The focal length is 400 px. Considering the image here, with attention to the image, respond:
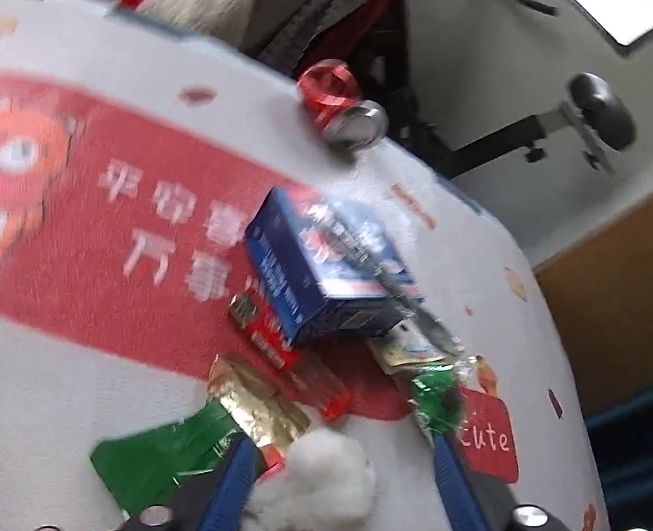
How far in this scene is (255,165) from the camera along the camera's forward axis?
29.4 centimetres

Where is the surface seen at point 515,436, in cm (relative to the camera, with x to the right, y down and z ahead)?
(16.8, 14.6, 29.9)

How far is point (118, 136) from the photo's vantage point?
0.755 ft

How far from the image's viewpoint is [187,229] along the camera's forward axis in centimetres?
22.2

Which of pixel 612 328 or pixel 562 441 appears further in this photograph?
pixel 612 328

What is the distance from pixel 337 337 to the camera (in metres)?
0.232

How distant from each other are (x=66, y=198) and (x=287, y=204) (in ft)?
0.410

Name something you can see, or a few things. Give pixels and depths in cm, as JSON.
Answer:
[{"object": "green packet", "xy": [157, 466], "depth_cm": 11.9}, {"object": "gold wrapper", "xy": [257, 408], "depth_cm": 14.8}, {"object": "crushed red can", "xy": [341, 110], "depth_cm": 34.5}, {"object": "blue box", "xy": [325, 269], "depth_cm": 19.8}, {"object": "red bear panel", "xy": [21, 217], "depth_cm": 16.0}, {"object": "white fluffy strip", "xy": [312, 498], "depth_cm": 10.0}]

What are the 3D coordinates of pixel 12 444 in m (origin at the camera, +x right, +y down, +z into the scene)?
(-0.124, 0.062, 0.107)

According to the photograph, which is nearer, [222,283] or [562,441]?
[222,283]

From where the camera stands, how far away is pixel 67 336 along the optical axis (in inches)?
5.80

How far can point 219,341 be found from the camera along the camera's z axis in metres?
0.193

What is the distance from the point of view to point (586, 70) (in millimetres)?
864

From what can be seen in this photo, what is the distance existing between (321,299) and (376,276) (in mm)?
44

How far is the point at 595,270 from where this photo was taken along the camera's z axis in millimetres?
547

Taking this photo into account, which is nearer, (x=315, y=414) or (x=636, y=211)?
(x=315, y=414)

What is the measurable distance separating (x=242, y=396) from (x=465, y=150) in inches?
35.70

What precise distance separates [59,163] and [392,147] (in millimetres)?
380
